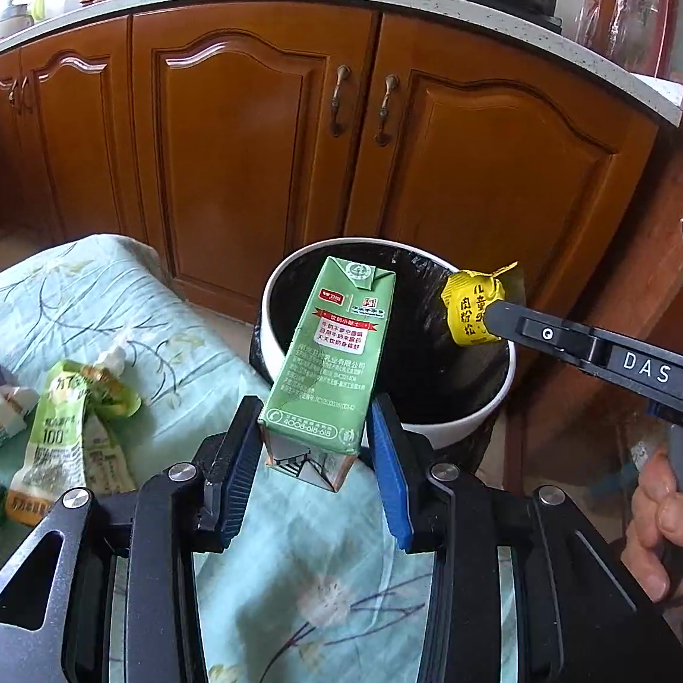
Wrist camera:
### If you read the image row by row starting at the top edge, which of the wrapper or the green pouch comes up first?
The wrapper

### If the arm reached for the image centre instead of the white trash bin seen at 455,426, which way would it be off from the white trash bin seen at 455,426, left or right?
Left

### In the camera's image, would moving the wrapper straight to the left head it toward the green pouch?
Yes

